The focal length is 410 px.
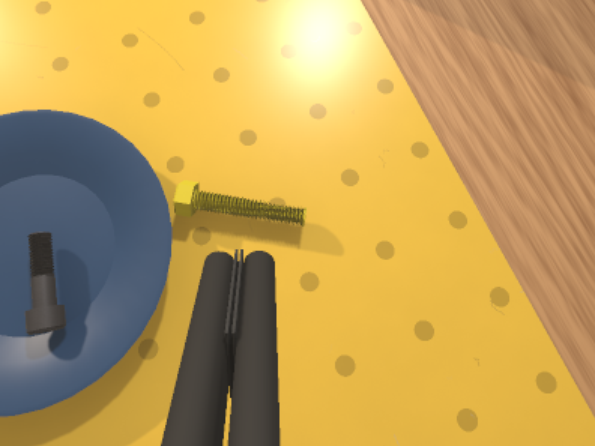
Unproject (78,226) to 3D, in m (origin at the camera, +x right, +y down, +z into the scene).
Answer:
(-0.129, 0.001, 0.231)

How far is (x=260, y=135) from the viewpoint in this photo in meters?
0.255

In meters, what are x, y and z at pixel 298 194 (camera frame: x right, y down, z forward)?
(0.000, -0.018, 0.249)

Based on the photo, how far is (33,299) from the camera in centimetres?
20.6

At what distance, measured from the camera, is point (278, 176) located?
251mm

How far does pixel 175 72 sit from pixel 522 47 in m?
0.238

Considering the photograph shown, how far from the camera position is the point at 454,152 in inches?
10.40

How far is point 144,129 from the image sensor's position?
0.251m

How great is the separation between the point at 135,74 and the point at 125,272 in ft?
0.434

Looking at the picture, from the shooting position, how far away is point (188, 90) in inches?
10.17

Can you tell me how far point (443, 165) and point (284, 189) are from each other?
101 millimetres

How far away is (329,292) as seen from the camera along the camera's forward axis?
0.238 metres

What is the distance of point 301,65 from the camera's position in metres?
0.268

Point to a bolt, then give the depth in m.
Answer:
(223,204), 0.231 m
